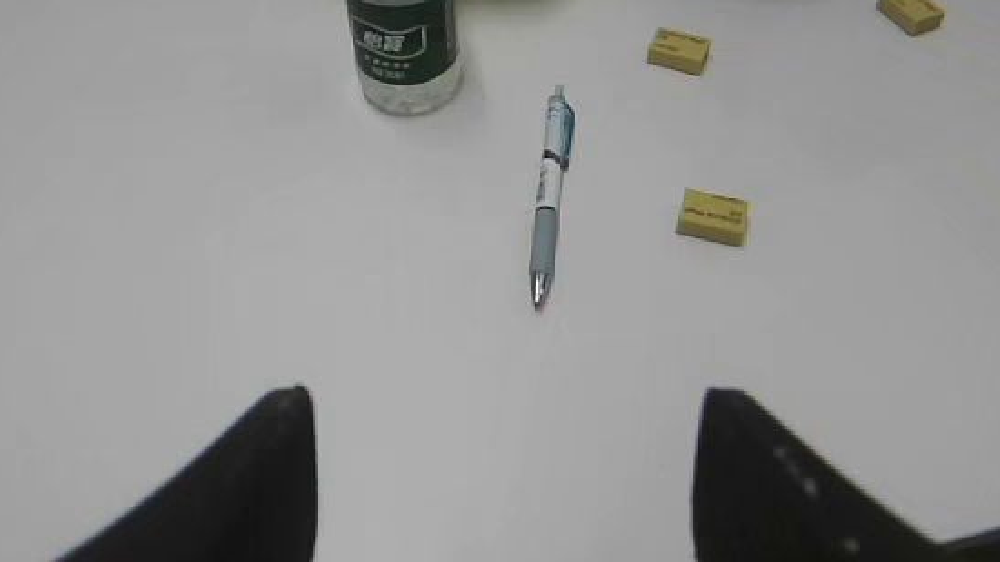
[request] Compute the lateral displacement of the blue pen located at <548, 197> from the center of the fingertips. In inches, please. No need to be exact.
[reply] right 1 in
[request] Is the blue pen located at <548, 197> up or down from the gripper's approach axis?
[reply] down
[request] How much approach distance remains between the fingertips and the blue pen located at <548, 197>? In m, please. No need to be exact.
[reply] 0.32 m
